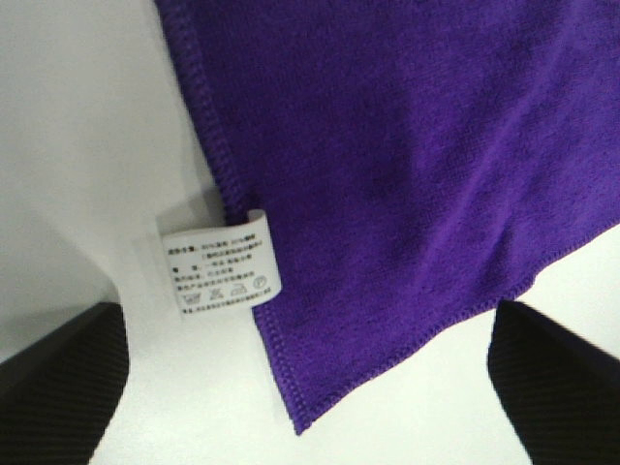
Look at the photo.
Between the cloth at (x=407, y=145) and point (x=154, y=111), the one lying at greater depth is the cloth at (x=407, y=145).
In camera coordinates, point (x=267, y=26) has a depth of 0.12 m.
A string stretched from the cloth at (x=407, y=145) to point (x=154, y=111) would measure 0.08 m.
